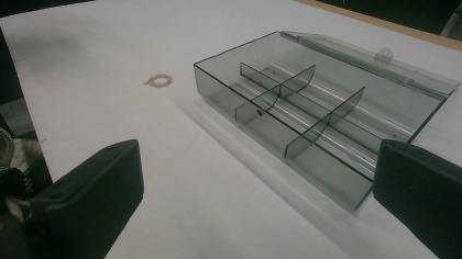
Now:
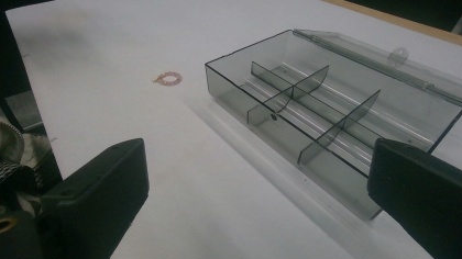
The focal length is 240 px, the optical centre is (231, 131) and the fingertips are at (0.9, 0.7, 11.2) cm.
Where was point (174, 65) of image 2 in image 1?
[165, 68]
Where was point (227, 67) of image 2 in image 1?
[216, 67]
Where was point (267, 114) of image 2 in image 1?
[254, 111]
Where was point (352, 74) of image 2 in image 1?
[338, 72]
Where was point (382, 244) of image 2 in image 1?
[366, 233]
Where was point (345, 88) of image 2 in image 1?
[332, 87]
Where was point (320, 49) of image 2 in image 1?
[307, 50]
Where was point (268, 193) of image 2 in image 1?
[256, 188]
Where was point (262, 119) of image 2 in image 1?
[250, 116]
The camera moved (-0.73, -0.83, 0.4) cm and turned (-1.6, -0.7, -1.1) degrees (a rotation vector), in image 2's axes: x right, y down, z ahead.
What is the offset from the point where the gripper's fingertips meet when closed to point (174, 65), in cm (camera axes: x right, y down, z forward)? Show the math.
Same point in image 1: (165, 68)
Lens distortion: small
Without the rotation = (165, 68) rotated by (1.6, 0.7, 1.1) degrees = (169, 60)
Parallax in x = 169 - 174 = -5 px, too small to triangulate
Depth ~ 30.9 cm
Right of the camera = (x - centre x) * depth / focal length = (174 - 231) * 30.9 / 240 = -7.3 cm
Down from the camera = (y - centre y) * depth / focal length = (65 - 131) * 30.9 / 240 = -8.5 cm
From the fingertips = (right, down, depth) - fingertips = (-7.3, -8.5, 30.9) - (0.9, 0.7, 11.2) = (-8.2, -9.2, 19.7) cm
Between the fingers? no
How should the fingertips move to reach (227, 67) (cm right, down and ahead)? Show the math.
Same point in image 1: (216, 67)
Lens distortion: small
Without the rotation = (216, 67) rotated by (1.6, 0.7, 1.1) degrees = (220, 60)
Parallax in x = 220 - 227 = -7 px, too small to triangulate
Depth ~ 24.5 cm
Right of the camera = (x - centre x) * depth / focal length = (227 - 231) * 24.5 / 240 = -0.4 cm
Down from the camera = (y - centre y) * depth / focal length = (67 - 131) * 24.5 / 240 = -6.5 cm
From the fingertips = (right, down, depth) - fingertips = (-0.4, -6.5, 24.5) - (0.9, 0.7, 11.2) = (-1.3, -7.2, 13.3) cm
Between the fingers? no
